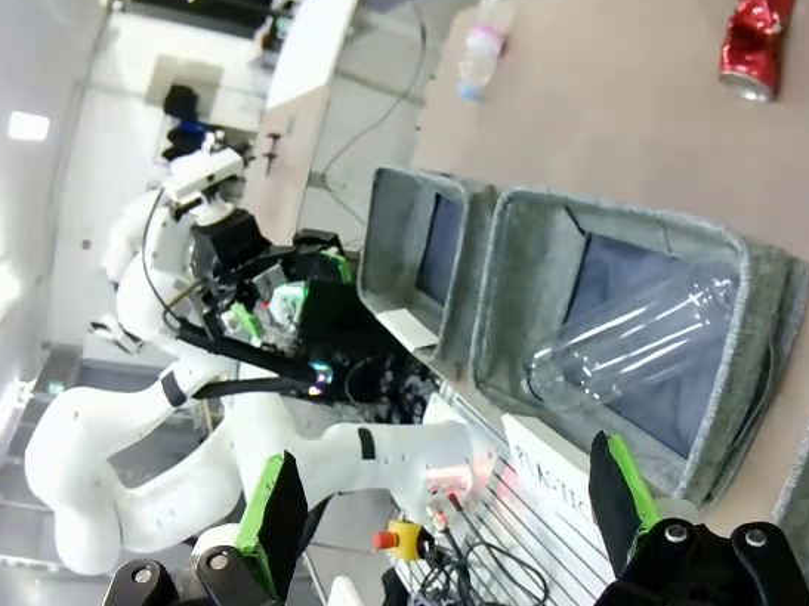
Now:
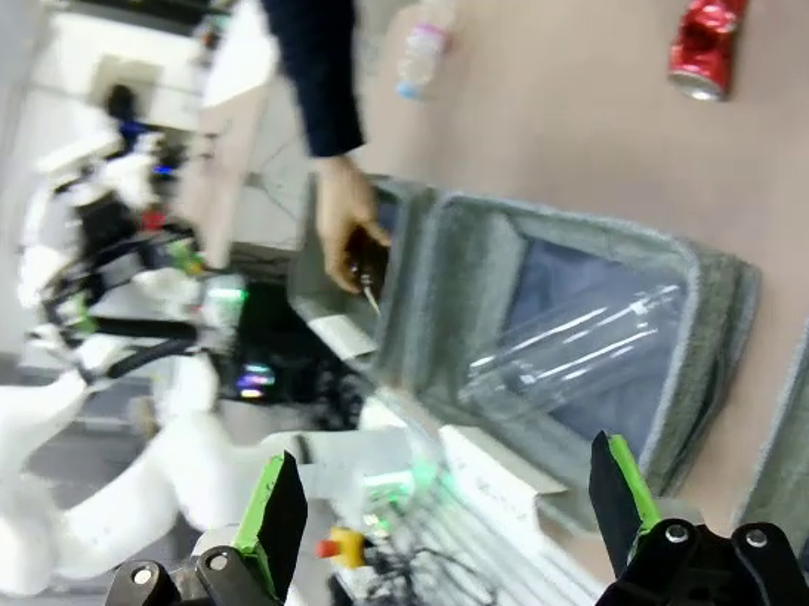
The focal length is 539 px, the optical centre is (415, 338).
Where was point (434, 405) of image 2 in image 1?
[495, 396]
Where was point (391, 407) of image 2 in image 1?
[452, 403]
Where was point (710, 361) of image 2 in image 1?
[762, 352]
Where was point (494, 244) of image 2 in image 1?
[555, 240]
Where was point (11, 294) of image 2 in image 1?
[71, 286]
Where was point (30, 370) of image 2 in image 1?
[95, 363]
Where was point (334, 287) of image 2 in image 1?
[399, 282]
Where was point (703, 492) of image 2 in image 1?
[753, 483]
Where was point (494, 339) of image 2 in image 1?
[554, 332]
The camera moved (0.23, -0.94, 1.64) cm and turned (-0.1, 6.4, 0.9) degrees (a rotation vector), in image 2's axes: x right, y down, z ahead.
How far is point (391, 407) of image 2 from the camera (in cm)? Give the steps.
In image 1: (452, 403)
Lens distortion: small
Corrected for the turn = (452, 403) rotated by (0.1, -6.4, -0.9) degrees = (393, 402)
Disparity in y = 402 - 407 = -5 px, too small to triangulate
Estimated depth ~ 90.8 cm
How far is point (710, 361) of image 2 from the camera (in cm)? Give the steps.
In image 1: (762, 352)
Lens distortion: too large to triangulate
Estimated depth ~ 31.6 cm
